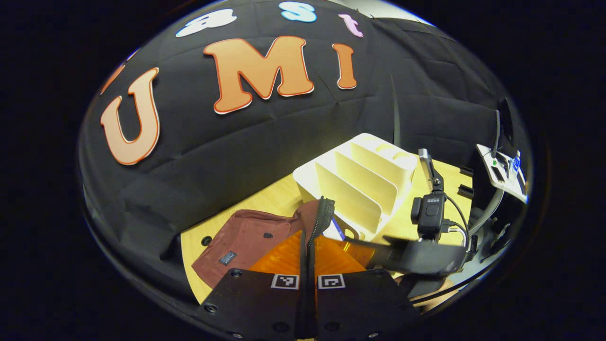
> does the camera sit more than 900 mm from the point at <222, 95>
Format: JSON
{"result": false}
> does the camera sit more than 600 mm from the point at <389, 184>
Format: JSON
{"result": false}
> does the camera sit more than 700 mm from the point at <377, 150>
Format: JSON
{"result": false}
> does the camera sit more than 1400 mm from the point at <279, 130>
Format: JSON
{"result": false}
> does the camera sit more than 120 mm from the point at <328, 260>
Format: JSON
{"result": false}
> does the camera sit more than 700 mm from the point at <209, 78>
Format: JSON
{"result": false}
